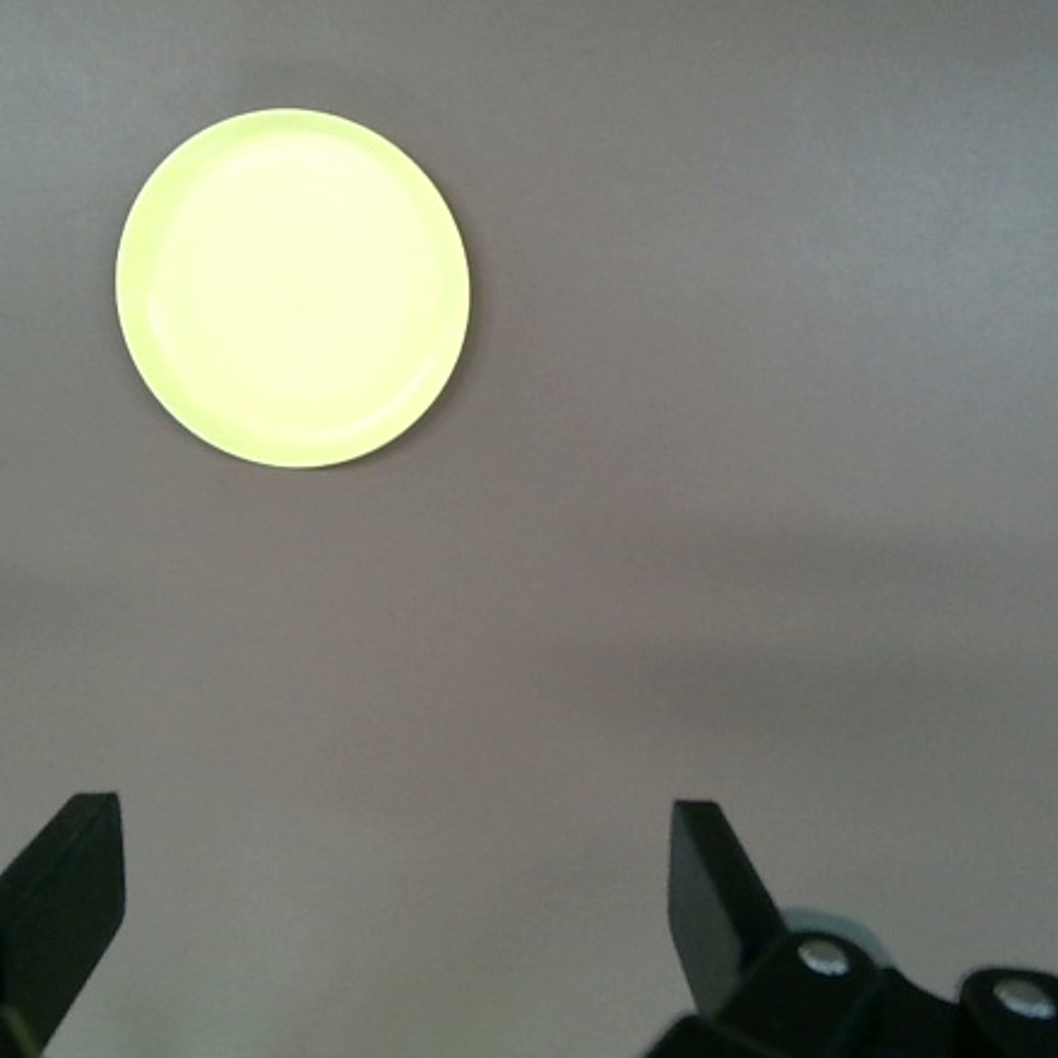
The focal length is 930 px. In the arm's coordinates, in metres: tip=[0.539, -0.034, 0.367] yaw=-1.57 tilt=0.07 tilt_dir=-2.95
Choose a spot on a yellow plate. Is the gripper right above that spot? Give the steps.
Yellow plate: pixel (294, 263)
Where the gripper would land: (433, 472)
Gap right in the image ≈ -0.073 m
Gap up in the image ≈ 0.116 m
Image right, in the arm's axes = (cos(yaw), sin(yaw)) = (cos(-1.57), sin(-1.57)) = (0.001, -1.000)
Image up, in the arm's axes = (-sin(yaw), cos(yaw)) = (1.000, 0.001)
Move = gap right × image right + gap up × image up = -0.073 × (0.001, -1.000) + 0.116 × (1.000, 0.001) = (0.116, 0.073) m
New position = tip + move = (0.539, -0.034) + (0.116, 0.073) = (0.655, 0.039) m
Length of the move = √(0.116² + 0.073²) = 0.137 m
Lined up (within 0.02 m)? 0.137 ≥ 0.02, so no
